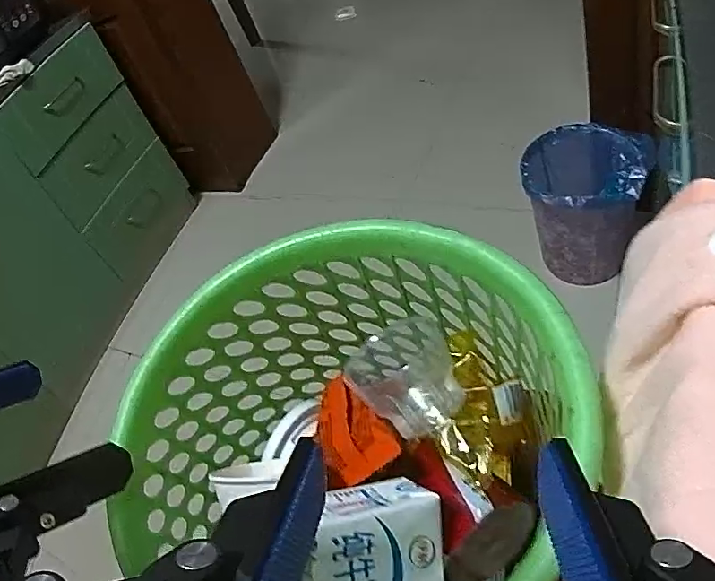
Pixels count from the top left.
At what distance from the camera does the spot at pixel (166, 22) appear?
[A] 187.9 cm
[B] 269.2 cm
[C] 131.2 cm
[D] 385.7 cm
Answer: C
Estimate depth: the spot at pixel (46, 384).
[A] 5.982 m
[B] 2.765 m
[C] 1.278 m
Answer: C
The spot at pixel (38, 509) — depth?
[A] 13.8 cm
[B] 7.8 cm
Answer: A
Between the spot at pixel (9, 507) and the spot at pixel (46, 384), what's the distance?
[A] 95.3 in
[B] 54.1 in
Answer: B
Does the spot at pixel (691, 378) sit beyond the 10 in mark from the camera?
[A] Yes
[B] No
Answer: B
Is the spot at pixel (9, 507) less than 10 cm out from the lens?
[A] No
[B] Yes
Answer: A
